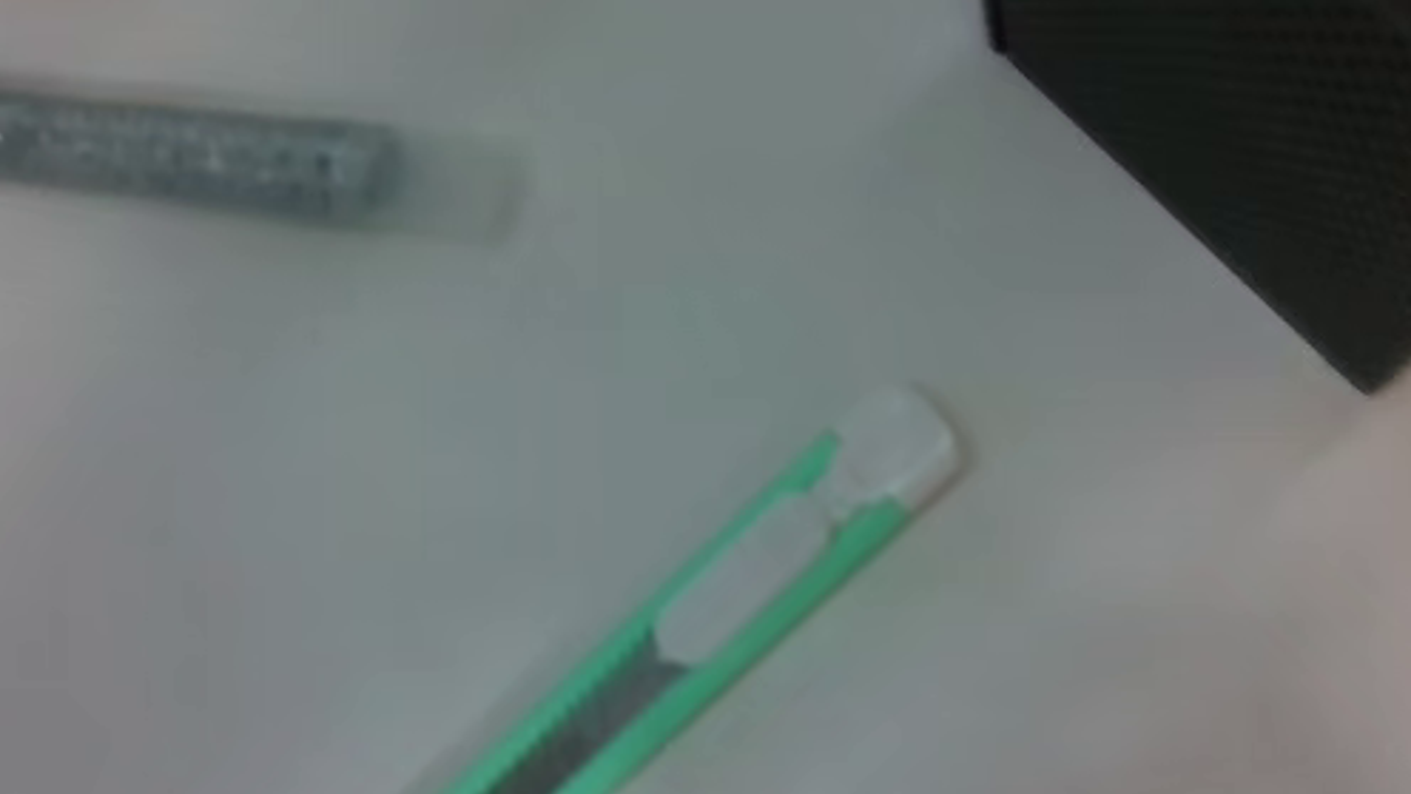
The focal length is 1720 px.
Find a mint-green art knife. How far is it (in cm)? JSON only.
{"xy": [888, 459], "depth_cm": 23.4}
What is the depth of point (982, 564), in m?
0.233
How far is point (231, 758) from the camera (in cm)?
24.9
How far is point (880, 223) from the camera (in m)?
0.246
